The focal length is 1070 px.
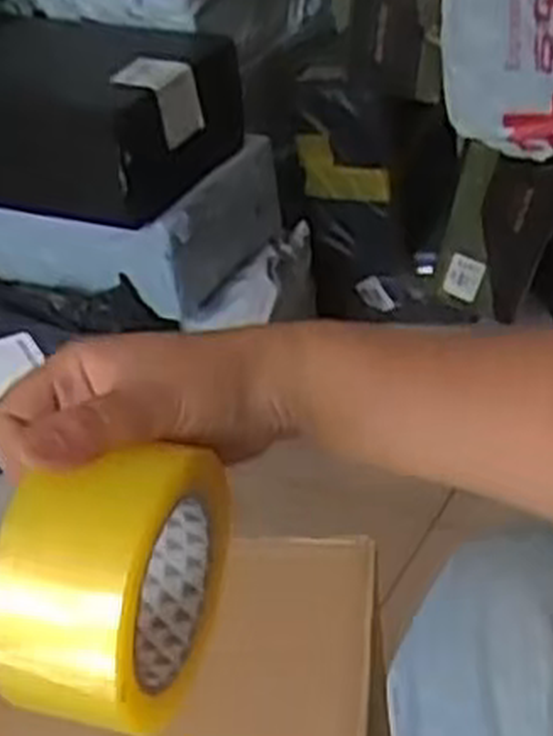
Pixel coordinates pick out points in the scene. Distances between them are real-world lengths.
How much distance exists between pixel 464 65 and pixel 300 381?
3.284 feet

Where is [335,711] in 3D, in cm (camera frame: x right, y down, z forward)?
(3.9, 23.0, 69.1)

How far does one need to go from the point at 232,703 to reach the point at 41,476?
0.37m

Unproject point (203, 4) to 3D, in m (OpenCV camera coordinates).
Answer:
(-0.084, -0.436, 1.445)

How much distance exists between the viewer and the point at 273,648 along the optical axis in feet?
2.40

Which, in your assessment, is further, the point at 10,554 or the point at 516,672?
the point at 516,672

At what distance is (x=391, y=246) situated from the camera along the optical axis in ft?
5.23

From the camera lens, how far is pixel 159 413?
41.2 centimetres

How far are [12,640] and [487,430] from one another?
20.8 cm

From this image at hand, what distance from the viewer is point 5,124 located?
4.295 feet

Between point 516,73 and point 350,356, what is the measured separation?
98.3cm

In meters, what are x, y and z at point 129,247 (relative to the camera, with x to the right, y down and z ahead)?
(-0.166, -0.131, 1.298)

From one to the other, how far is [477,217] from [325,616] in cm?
85.2

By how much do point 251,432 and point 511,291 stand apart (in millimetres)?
1171

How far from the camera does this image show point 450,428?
446mm

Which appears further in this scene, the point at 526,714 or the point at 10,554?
the point at 526,714

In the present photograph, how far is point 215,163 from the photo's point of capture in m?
1.37

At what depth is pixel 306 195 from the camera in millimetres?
1549

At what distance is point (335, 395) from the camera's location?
0.44 metres

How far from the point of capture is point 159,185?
1.31m
